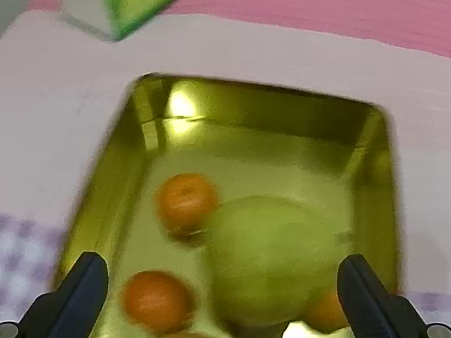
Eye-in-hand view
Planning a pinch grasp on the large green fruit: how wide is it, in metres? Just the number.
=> 0.056
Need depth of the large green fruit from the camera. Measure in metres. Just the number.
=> 0.140
